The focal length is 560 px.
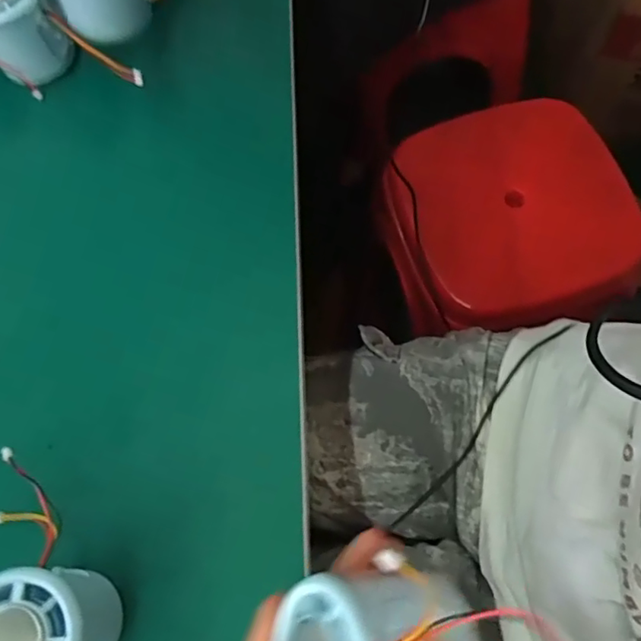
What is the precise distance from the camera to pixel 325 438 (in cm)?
45.9

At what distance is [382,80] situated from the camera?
86.9 cm

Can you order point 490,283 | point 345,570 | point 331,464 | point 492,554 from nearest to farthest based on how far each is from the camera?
1. point 345,570
2. point 492,554
3. point 331,464
4. point 490,283

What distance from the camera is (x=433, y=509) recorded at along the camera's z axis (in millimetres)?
483

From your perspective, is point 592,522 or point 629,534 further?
point 592,522

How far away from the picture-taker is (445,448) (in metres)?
0.458

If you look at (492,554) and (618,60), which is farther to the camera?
(618,60)

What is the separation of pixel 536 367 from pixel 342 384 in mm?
162

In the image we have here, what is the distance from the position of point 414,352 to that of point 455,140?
32.6cm

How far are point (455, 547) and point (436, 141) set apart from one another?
0.470m

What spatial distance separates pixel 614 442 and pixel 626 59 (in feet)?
2.895

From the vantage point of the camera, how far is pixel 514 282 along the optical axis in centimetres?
63.1

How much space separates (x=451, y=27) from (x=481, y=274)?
43.0 cm

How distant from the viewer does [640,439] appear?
30.7cm

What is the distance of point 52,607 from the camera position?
25.2cm

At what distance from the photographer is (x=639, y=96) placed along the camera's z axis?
3.371ft

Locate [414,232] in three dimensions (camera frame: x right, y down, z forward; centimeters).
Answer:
(11.2, -10.3, 65.2)

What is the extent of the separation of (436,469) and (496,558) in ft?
0.270

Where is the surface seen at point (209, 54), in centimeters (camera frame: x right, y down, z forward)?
(-9.1, -22.5, 48.4)

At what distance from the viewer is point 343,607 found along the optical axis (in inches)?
7.76

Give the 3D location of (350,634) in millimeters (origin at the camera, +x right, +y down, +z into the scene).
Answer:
(11, 107, 191)

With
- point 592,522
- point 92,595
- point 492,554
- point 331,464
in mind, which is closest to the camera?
point 92,595

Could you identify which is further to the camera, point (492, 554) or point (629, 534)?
point (492, 554)
